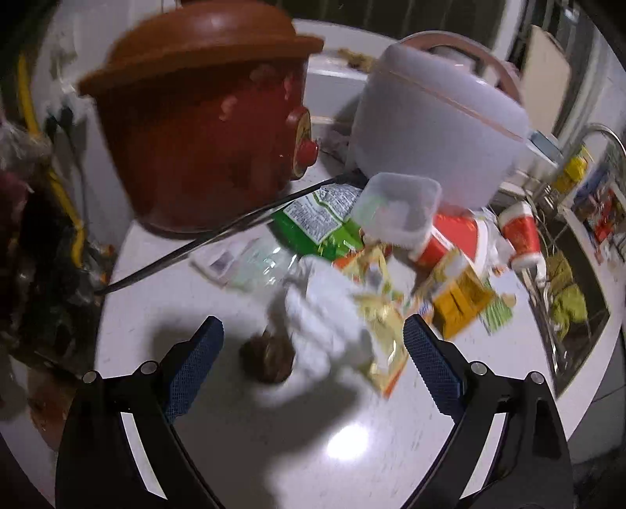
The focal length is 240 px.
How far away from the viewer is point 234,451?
116 millimetres

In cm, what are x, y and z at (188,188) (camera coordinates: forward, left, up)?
(14.5, 8.6, 4.6)

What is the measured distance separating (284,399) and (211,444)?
0.212ft

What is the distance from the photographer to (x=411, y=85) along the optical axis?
0.172 m

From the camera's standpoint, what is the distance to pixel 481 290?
174 mm

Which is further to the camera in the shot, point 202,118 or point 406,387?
point 406,387

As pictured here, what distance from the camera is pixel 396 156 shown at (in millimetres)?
223

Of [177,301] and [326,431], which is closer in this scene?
[326,431]

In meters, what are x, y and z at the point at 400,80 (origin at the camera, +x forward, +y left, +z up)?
(0.182, -0.085, 0.174)

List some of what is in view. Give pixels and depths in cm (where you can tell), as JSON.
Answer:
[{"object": "orange carton", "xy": [458, 294], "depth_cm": 18.5}, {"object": "green bag", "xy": [313, 223], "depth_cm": 20.7}, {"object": "white rice cooker", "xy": [438, 118], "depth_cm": 16.4}, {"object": "red clay pot", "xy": [204, 114], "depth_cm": 10.6}, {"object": "clear plastic tub", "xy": [399, 204]}, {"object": "black cord", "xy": [219, 235]}]

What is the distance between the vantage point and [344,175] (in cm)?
28.3

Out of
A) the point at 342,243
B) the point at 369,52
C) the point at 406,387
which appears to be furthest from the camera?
the point at 369,52

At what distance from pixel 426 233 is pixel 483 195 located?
80 mm

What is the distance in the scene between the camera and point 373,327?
160 mm

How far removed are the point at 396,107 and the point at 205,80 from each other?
18.6 cm

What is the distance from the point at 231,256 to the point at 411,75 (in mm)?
239

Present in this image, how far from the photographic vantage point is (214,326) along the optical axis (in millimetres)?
96

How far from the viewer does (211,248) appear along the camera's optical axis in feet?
0.669
